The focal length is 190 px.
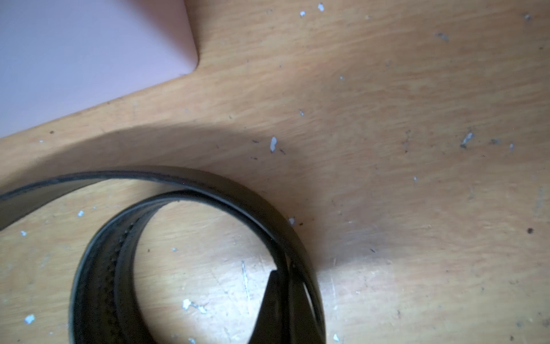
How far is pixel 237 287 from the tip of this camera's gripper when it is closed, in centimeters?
4.1

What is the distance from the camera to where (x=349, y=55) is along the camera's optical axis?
4.43 inches

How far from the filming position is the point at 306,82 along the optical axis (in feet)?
0.378

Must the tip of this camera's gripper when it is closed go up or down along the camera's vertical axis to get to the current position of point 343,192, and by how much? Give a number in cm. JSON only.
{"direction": "up", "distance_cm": 3.9}

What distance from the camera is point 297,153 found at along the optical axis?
4.59 inches

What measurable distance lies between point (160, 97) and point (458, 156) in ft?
0.596

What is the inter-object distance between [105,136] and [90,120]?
1.4 cm

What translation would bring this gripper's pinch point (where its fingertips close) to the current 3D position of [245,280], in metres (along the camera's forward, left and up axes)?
(0.026, 0.020, -0.014)

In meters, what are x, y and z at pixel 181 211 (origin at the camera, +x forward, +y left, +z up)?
(0.124, 0.061, -0.024)

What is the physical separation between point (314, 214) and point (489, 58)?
126 millimetres

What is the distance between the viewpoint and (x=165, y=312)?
127 millimetres

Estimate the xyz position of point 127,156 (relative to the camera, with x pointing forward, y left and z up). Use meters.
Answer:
(0.126, 0.097, 0.009)

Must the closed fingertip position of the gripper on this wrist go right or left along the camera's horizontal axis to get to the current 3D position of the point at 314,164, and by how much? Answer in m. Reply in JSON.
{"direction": "right", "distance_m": 0.023}

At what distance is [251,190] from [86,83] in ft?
0.336

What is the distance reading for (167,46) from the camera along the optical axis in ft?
0.308

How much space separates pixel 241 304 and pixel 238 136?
9.9 centimetres

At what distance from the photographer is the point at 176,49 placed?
0.099 m

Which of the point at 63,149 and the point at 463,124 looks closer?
the point at 463,124

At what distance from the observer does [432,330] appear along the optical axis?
113 mm

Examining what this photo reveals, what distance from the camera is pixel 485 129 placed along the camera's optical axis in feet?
0.353

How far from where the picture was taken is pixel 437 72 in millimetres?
109

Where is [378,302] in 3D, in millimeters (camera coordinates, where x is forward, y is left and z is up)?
(115, -61, -73)

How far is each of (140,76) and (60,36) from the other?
3.6cm
